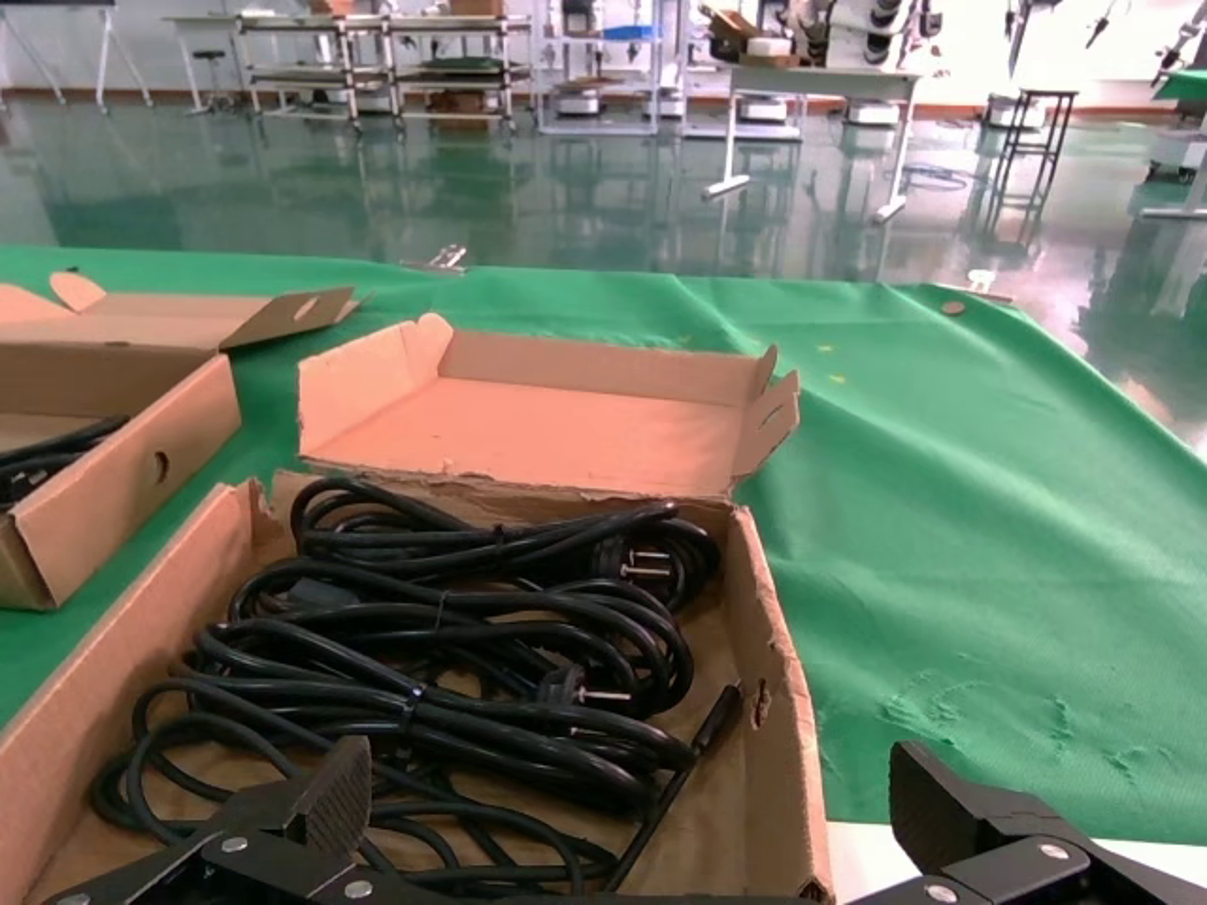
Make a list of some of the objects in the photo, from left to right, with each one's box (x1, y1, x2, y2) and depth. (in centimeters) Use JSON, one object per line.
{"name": "open cardboard box", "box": [0, 273, 355, 609], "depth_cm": 46.7}
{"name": "open cardboard box", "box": [0, 315, 834, 905], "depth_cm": 45.5}
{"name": "black power cable", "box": [0, 417, 128, 511], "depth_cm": 40.2}
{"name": "black power cable", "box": [92, 479, 719, 897], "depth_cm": 29.0}
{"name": "metal shelf rack", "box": [236, 13, 532, 134], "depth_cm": 531.8}
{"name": "metal shelf rack", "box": [532, 0, 666, 136], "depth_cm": 501.5}
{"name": "metal shelf rack", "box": [675, 0, 807, 141], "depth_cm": 466.0}
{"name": "white folding table", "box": [703, 66, 922, 222], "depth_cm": 319.8}

